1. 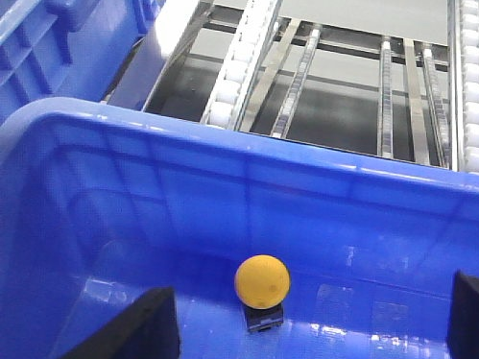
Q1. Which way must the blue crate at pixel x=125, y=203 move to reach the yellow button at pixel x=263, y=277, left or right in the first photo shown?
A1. Right.

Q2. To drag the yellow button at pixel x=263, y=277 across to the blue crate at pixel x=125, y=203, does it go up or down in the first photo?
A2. Up.

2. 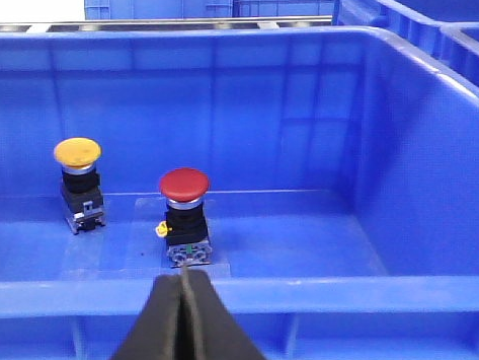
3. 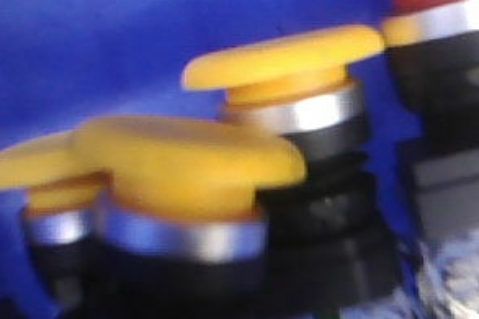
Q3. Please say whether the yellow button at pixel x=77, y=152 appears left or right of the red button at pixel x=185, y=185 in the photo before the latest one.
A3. Left.

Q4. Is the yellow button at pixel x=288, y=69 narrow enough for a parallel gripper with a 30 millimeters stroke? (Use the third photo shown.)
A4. Yes.

